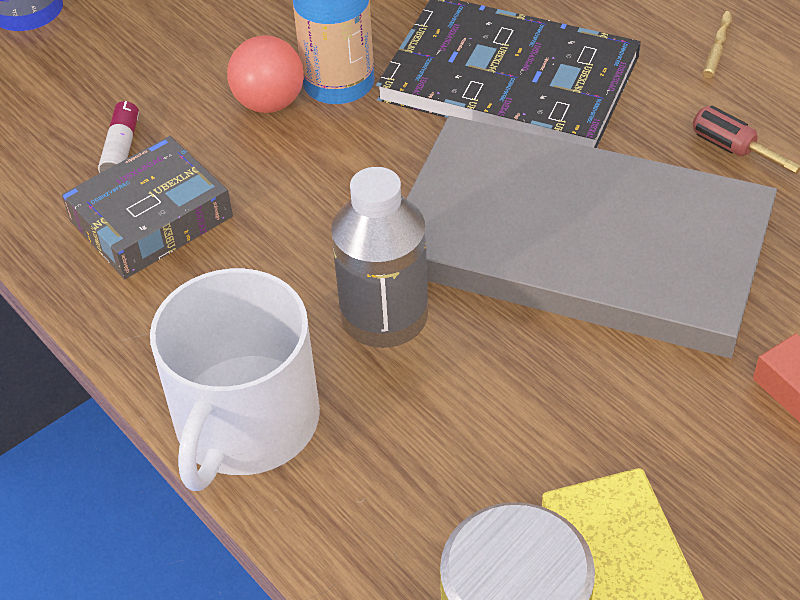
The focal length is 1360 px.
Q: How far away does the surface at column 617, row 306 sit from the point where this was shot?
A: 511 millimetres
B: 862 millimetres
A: B: 862 millimetres
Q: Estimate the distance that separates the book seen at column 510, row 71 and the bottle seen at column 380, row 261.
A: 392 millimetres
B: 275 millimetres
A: B: 275 millimetres
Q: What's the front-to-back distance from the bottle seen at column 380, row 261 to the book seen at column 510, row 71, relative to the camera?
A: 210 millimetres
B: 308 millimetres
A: A: 210 millimetres
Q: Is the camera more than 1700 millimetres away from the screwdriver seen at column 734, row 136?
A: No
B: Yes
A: A: No
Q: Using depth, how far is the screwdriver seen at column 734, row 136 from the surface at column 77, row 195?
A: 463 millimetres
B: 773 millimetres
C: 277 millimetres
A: A: 463 millimetres
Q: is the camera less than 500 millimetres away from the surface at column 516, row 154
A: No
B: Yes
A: A: No
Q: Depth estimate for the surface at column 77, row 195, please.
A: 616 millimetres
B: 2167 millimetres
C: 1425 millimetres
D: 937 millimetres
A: D: 937 millimetres
